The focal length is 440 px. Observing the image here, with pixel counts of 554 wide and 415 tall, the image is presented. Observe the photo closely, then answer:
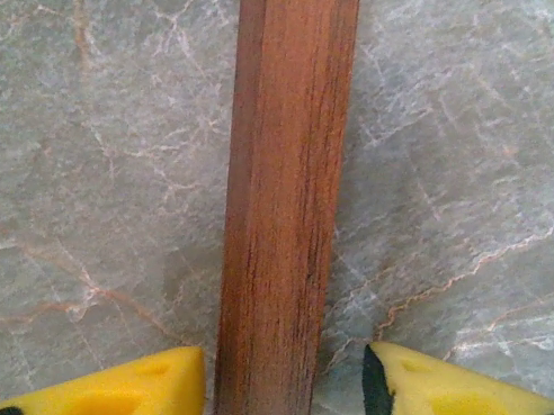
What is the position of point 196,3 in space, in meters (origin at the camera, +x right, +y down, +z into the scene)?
(-0.016, -0.040, 0.086)

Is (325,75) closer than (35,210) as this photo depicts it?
Yes

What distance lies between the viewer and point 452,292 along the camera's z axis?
0.302ft

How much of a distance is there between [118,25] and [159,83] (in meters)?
0.014

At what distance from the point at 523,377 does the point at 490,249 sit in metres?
0.030

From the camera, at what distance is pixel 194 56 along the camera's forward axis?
0.088 meters

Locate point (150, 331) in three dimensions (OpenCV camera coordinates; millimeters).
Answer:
(-29, 28, 101)

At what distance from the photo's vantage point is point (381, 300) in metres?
0.094

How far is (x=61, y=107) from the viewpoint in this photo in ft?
0.304

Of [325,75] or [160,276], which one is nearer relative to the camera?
[325,75]

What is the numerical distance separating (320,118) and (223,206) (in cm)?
3.0

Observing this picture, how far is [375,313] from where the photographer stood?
9.5 centimetres

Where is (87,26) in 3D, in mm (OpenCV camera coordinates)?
(-38, -37, 89)

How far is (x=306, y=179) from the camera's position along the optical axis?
7.7 cm

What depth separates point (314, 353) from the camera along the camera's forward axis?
86 millimetres

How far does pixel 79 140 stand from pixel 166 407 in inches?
2.25

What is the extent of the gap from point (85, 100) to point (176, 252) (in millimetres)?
37

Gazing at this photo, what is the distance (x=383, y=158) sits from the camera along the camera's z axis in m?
0.088

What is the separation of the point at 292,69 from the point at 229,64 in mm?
19

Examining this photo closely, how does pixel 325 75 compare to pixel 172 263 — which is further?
pixel 172 263

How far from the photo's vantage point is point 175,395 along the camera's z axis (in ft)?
0.251
